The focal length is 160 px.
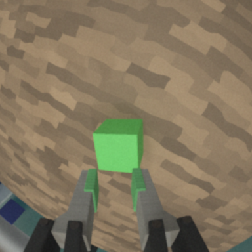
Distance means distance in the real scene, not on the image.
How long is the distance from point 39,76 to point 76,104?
9.8cm

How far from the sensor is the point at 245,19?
15.5 cm

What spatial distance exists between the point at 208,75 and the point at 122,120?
151 mm

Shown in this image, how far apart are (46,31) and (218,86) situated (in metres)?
0.304

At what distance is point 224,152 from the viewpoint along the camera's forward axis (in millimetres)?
241

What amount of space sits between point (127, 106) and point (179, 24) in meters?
0.150

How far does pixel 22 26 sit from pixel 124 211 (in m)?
0.477

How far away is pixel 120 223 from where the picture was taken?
37.2 cm

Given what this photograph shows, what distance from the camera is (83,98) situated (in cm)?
26.1

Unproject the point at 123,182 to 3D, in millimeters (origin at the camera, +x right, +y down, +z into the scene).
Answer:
(-5, 115, 311)

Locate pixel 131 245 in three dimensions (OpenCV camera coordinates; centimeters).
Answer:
(2.7, 38.4, 41.3)

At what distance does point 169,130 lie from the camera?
25.0 centimetres

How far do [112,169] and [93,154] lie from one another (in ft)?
0.283

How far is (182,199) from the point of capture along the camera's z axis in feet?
0.977

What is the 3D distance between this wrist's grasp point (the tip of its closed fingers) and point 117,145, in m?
0.101

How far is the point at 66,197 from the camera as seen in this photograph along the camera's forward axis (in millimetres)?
380

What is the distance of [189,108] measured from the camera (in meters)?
0.230

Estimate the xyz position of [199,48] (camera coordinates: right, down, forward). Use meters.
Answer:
(0.108, -0.110, 0.193)

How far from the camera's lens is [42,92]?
27.4cm
